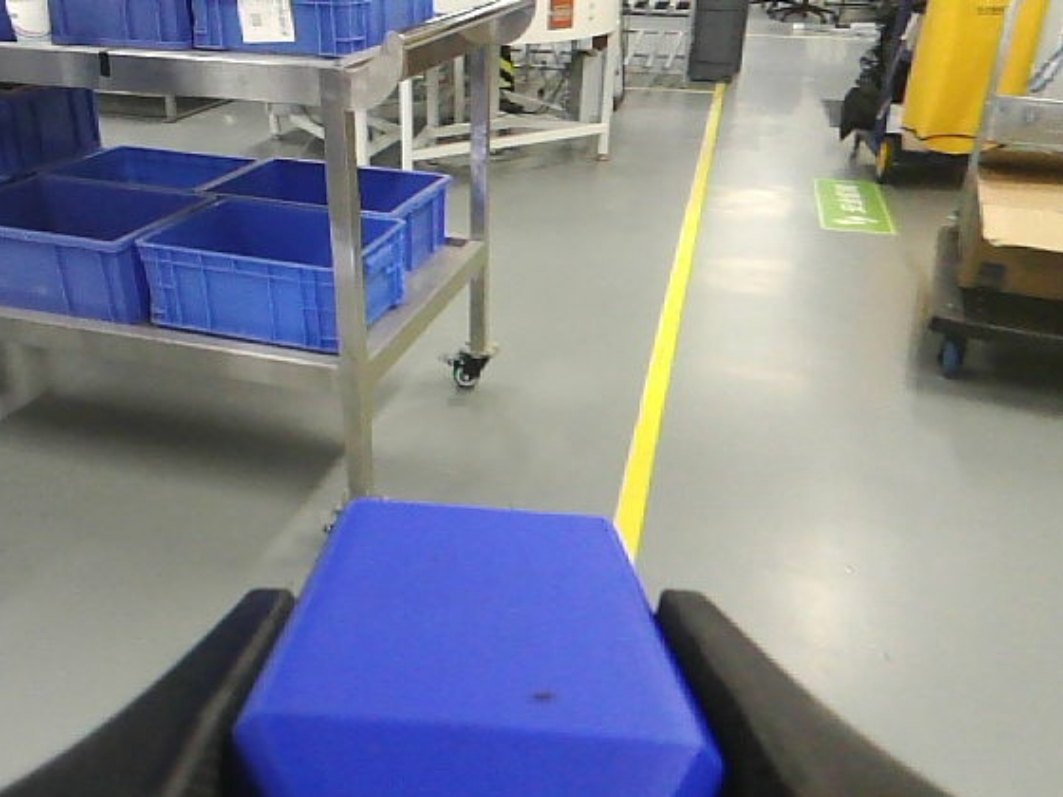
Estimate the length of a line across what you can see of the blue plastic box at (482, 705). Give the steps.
Physical size ≈ 4.3 cm
Edges: (245, 705), (695, 705)
Apparent size = 695 − 245 = 450 px
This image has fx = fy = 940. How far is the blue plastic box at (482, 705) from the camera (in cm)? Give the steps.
Distance = focal length × physical size ÷ apparent size = 940 × 4.3 ÷ 450 = 9.0 cm
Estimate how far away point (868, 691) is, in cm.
151.0
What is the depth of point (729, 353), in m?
2.603
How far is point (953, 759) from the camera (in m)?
1.396
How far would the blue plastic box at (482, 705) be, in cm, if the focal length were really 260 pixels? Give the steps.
Distance = focal length × physical size ÷ apparent size = 260 × 4.3 ÷ 450 = 2.5 cm
